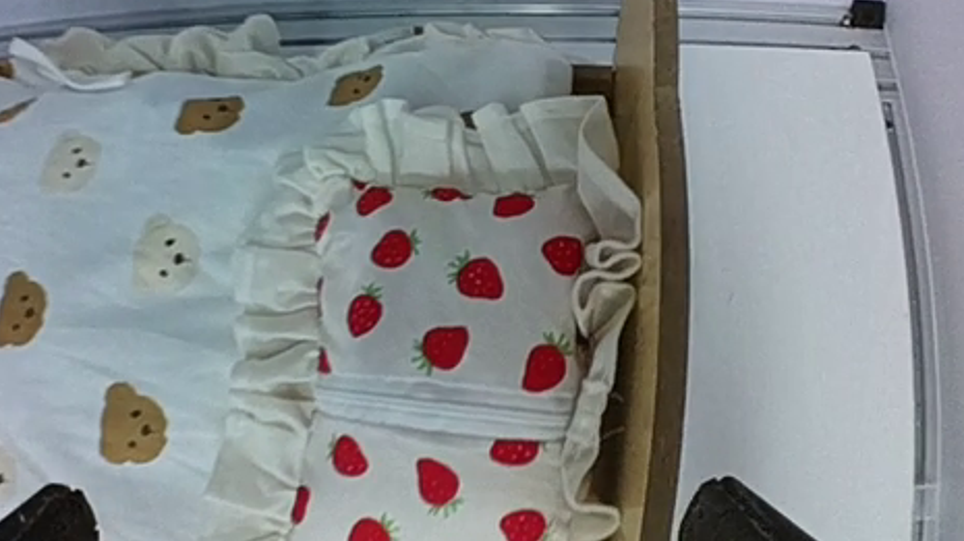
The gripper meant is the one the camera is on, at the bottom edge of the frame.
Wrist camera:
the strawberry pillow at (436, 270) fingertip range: 17.6 centimetres
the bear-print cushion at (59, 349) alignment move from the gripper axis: 15.7 centimetres to the left, 12.3 centimetres down
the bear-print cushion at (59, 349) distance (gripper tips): 26.6 centimetres
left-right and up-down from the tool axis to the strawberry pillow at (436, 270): 1.8 centimetres to the right, 6.5 centimetres down
